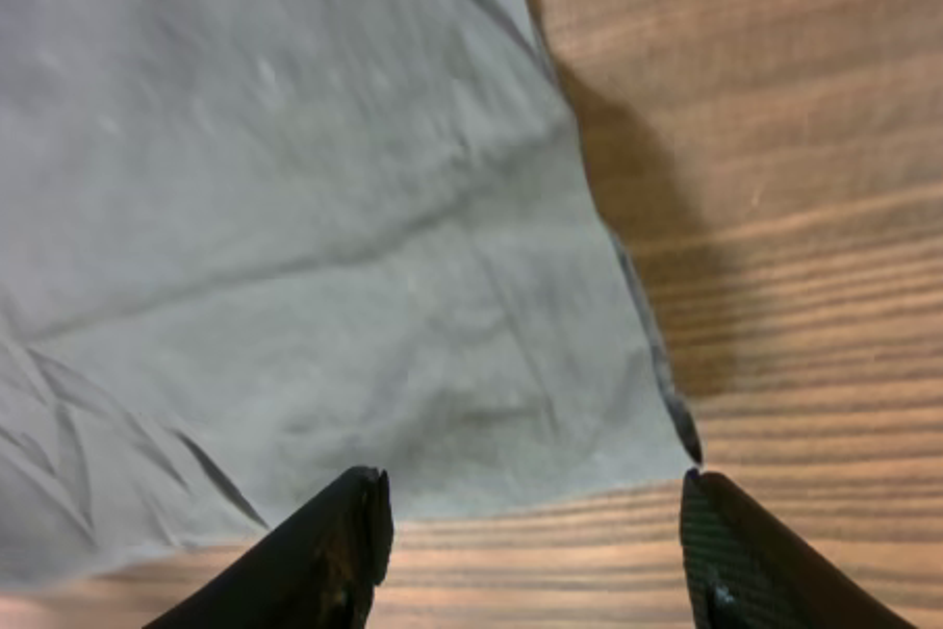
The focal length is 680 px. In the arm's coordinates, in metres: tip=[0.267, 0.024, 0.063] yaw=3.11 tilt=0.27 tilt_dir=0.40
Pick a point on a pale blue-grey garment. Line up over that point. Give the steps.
Pale blue-grey garment: pixel (252, 275)
Where the gripper would land: (617, 239)
Gap right in the picture ≈ -0.106 m
Gap up in the picture ≈ -0.029 m
Picture right, in the arm's axes = (cos(yaw), sin(yaw)) = (cos(3.11), sin(3.11)) = (-1.000, 0.032)
Picture up, in the arm's axes = (-sin(yaw), cos(yaw)) = (-0.032, -1.000)
Move = gap right * picture right + gap up * picture up = -0.106 * (-1.000, 0.032) + (-0.029) * (-0.032, -1.000) = (0.107, 0.026) m
Target = tip + move = (0.267, 0.024) + (0.107, 0.026) = (0.374, 0.050) m
Distance to move = sqrt(0.107^2 + 0.026^2) = 0.110 m
Lined up before moving (within 0.02 m)? 0.110 >= 0.02, so no
